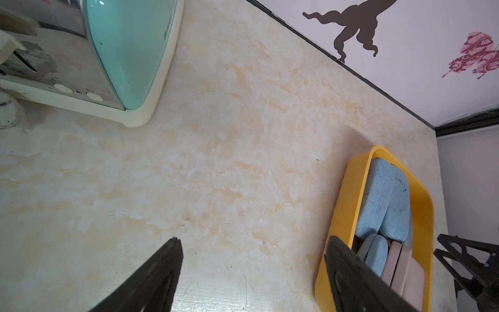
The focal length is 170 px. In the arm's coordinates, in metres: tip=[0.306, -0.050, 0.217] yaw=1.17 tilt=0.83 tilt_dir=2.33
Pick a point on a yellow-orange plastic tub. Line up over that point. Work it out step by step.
Yellow-orange plastic tub: at (345, 215)
Where the gripper would land: (199, 219)
Offset right in the picture: about 0.265 m
Offset up in the picture: about 0.003 m
Picture right, in the arm's axes = (cos(yaw), sin(yaw)) = (cos(1.17), sin(1.17)) = (0.390, 0.921)
Picture up, in the arm's axes = (-sin(yaw), cos(yaw)) = (-0.921, 0.390)
Move = offset right * picture right + offset up * picture up = 0.265 * (0.390, 0.921) + 0.003 * (-0.921, 0.390) = (0.101, 0.245) m
New position = tip + move = (0.306, -0.050) + (0.101, 0.245) = (0.407, 0.195) m
Distance to move = sqrt(0.101^2 + 0.245^2) = 0.265 m
Lined up already (within 0.02 m)? 0.265 >= 0.02, so no
